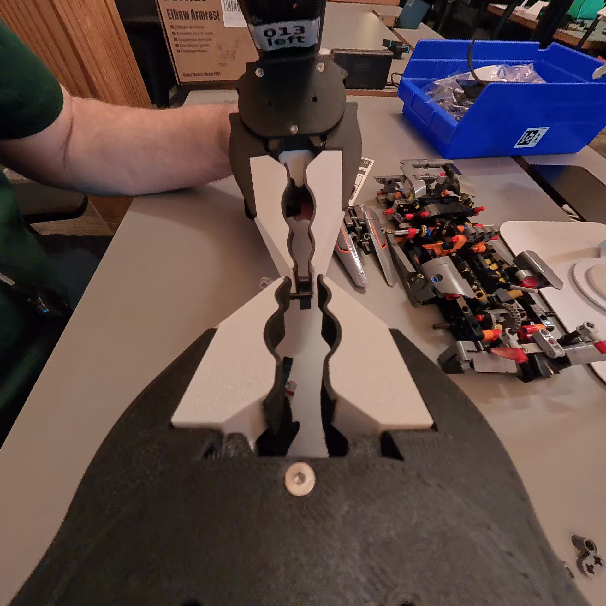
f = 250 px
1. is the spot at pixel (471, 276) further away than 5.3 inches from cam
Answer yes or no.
Yes
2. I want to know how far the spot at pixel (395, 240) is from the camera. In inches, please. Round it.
11
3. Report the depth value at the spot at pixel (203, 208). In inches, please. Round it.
13
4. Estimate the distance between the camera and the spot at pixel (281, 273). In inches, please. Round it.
7
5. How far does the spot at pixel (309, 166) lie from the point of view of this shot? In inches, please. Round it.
7
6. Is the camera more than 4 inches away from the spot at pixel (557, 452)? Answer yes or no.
Yes
